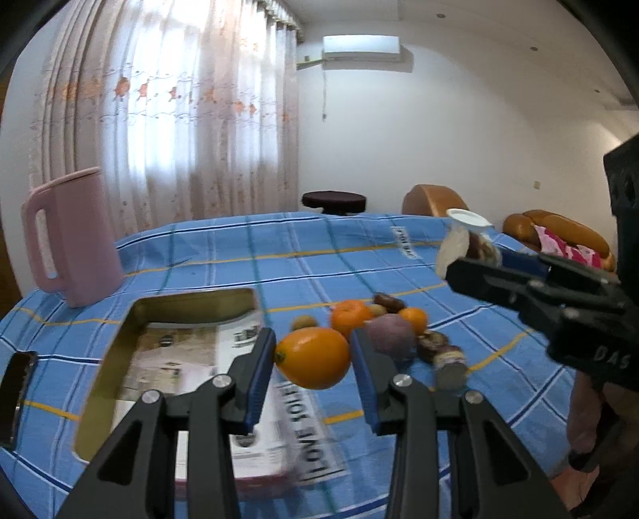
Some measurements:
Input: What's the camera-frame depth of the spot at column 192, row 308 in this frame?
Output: roughly 252 millimeters
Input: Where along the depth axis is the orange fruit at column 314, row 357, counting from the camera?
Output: roughly 106 millimeters
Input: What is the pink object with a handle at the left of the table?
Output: It is a pink pitcher.
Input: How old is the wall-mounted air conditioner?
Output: I can't tell its age.
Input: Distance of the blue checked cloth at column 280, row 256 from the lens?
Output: roughly 438 millimeters
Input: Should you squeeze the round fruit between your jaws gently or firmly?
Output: Gently.
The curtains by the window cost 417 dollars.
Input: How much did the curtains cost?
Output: 417 dollars.
